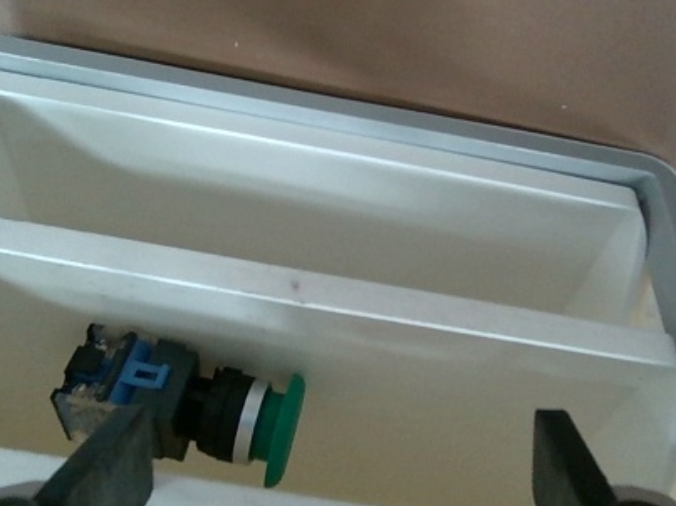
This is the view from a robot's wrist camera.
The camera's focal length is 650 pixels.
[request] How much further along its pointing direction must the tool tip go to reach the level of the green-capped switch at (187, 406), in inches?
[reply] 2.0 in
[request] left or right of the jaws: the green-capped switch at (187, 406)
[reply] left
